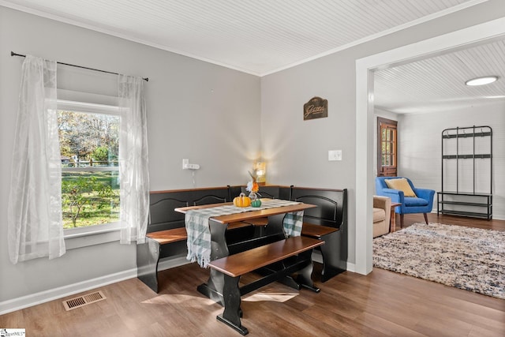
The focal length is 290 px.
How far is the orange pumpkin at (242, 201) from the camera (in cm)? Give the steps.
Endpoints: (233, 200), (251, 200)
True size: about 18.8 cm
Size in the image = 251 - 233 = 18 px
Distance = focal length * true size / size in the image = 290 * 18.8 / 18 = 302.9 cm
